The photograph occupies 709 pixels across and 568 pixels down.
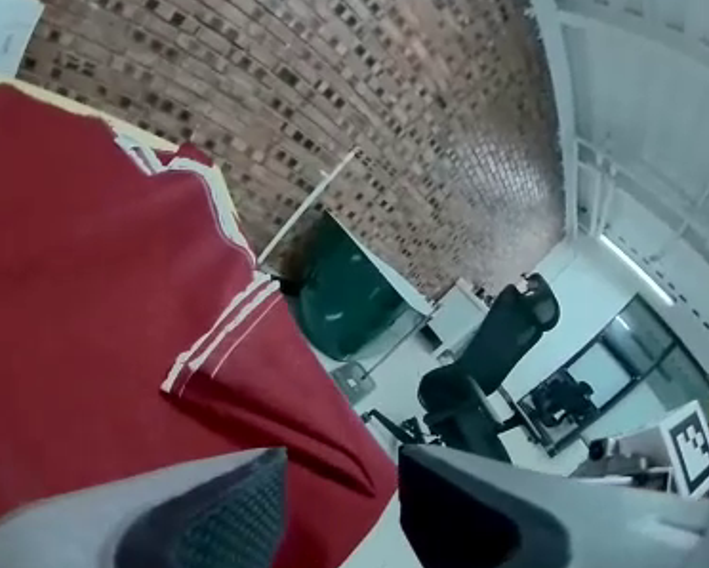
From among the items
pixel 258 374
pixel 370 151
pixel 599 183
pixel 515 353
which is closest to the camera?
pixel 258 374

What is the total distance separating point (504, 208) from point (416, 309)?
177.4 centimetres

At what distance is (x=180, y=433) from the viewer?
12.2 centimetres

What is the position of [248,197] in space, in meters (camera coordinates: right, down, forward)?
(-0.516, -0.433, 1.353)

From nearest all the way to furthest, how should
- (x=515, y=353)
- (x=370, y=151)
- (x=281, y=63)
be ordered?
(x=281, y=63) → (x=515, y=353) → (x=370, y=151)

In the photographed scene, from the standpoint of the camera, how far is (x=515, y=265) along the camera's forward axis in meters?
3.755

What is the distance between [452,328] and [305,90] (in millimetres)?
2671

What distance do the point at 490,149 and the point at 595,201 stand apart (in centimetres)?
202.2

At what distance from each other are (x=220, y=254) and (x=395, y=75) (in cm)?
147.4

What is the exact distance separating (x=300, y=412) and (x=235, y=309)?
0.087 meters

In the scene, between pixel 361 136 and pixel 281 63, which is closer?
pixel 281 63

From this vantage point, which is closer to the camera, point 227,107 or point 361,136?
point 227,107

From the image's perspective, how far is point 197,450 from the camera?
12.1cm

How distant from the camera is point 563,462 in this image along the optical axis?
311.6cm

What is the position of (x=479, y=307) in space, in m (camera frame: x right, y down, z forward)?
(1.342, 0.242, 2.957)

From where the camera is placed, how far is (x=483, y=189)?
87.83 inches

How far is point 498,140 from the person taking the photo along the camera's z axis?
1.917m

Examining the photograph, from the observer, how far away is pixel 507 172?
7.346 ft

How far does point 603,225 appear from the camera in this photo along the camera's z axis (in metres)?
3.134

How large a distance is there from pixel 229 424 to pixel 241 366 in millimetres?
32

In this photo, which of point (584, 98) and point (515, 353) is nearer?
point (515, 353)

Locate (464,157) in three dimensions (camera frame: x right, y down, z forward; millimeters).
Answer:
(757, -889, 1879)

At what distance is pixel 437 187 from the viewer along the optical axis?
1.964m
